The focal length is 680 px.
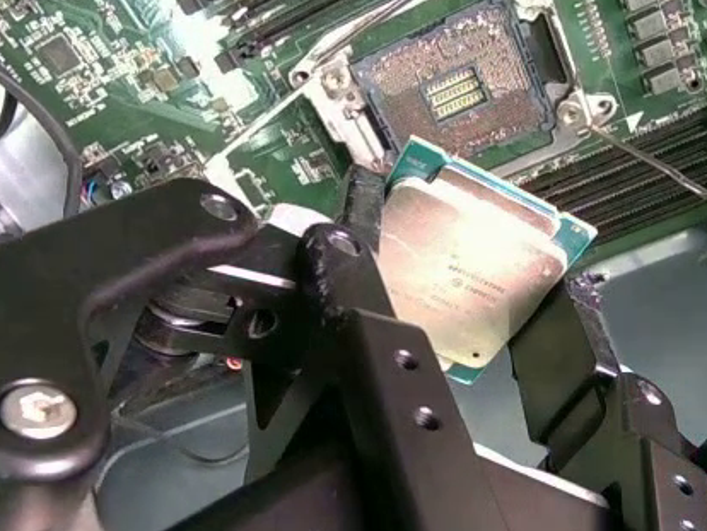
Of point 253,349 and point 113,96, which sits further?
point 113,96

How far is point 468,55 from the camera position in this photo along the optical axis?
0.235 meters

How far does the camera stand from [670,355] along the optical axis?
0.736 feet

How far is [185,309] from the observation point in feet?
0.356

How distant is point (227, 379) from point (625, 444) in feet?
0.878

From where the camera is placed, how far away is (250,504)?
6.9 cm

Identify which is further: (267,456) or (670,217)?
(670,217)

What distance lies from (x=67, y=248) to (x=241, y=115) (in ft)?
0.585

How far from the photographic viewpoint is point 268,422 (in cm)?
11.1

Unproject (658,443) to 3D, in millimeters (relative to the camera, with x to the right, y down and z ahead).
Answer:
(47, 28, 100)

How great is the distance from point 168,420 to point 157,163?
0.140m

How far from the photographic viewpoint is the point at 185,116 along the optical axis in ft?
0.852

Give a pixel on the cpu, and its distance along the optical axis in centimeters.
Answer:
[473, 251], 14.1 centimeters

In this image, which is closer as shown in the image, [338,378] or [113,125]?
[338,378]

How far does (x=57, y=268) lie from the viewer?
3.27 inches

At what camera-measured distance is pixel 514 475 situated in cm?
8.6

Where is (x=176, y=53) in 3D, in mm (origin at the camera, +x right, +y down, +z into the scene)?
(-62, -75, 247)

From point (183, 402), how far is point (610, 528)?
296 millimetres
